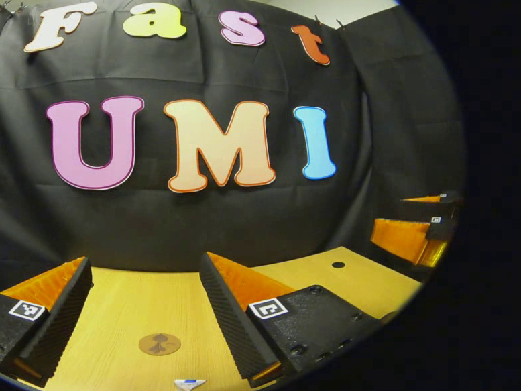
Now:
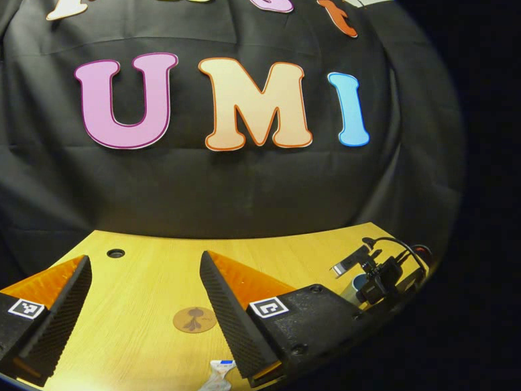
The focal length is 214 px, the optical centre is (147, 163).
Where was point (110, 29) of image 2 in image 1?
[82, 68]
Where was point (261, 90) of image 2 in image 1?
[224, 131]
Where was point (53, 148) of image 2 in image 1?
[24, 184]
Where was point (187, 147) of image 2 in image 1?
[151, 188]
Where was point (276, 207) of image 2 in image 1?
[239, 241]
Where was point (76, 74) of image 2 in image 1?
[48, 113]
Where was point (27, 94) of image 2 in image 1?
[2, 128]
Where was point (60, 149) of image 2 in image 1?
[31, 186]
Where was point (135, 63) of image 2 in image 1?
[104, 105]
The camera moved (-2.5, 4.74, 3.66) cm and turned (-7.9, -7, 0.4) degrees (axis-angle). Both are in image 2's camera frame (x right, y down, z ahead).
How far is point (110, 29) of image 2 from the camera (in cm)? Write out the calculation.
Same point in image 1: (82, 68)
Lens distortion: too large to triangulate
Estimated depth ≈ 60.5 cm
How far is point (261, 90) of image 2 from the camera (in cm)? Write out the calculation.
Same point in image 1: (224, 131)
Lens distortion: too large to triangulate
Estimated depth ≈ 54.5 cm
